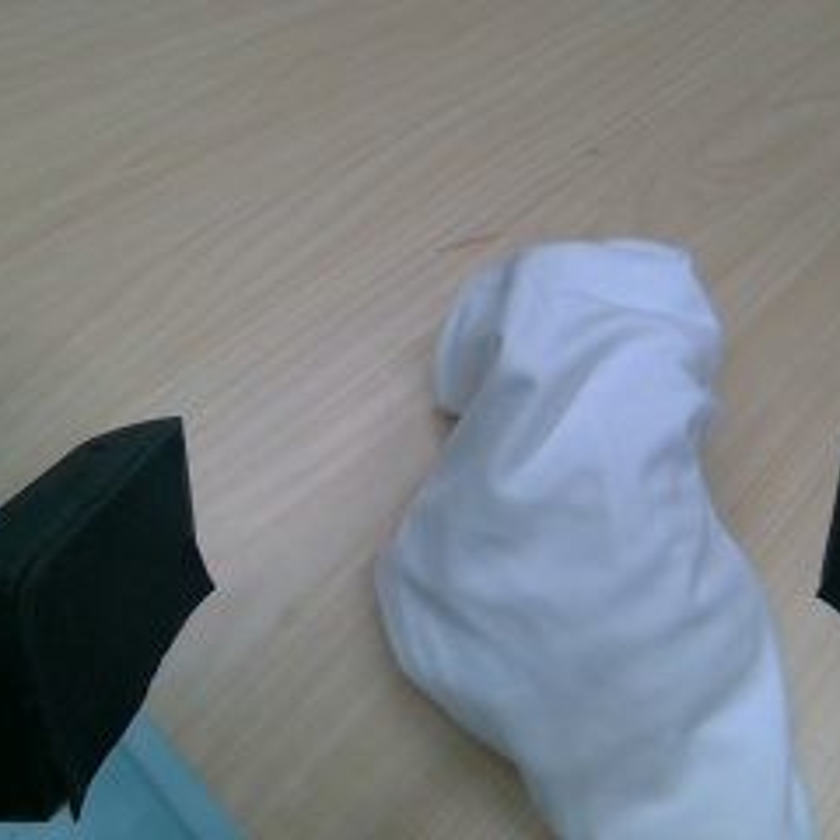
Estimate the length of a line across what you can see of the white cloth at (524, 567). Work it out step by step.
Actual size ≈ 9.7 cm
Edge pixels: (378, 595), (726, 530)
Size in pixels = √((726 − 378)² + (595 − 530)²) = 354 px
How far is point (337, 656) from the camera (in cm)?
21.9
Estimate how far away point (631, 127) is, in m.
0.377
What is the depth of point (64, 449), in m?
0.250
